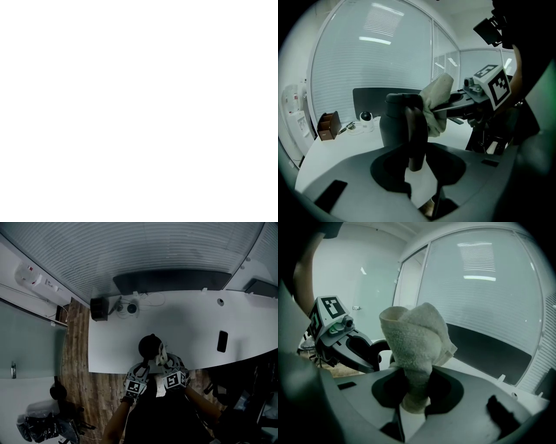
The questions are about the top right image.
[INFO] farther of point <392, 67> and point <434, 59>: Point <434, 59>
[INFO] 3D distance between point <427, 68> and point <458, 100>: 32.1 inches
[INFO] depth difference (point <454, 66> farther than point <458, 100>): 42.5 inches
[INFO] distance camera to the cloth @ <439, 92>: 4.9 inches
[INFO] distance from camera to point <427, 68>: 29.5 inches
